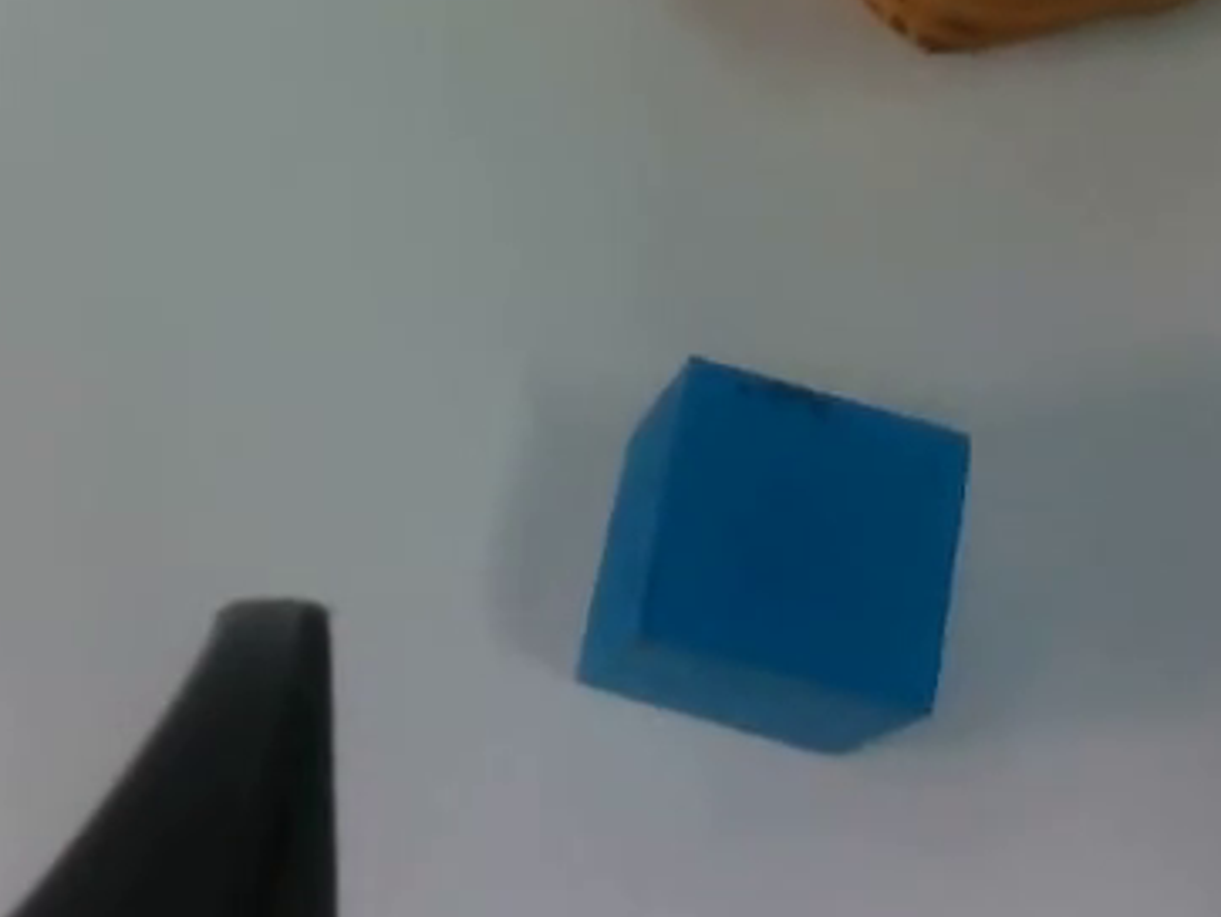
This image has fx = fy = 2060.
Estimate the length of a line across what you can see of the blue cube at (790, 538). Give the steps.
Real span ≈ 6.1 cm
Edges: (738, 726), (830, 395)
Span in the image = √((830 − 738)² + (726 − 395)²) = 344 px
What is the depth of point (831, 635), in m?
0.327
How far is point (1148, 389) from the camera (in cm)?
40.3
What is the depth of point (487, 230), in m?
0.401
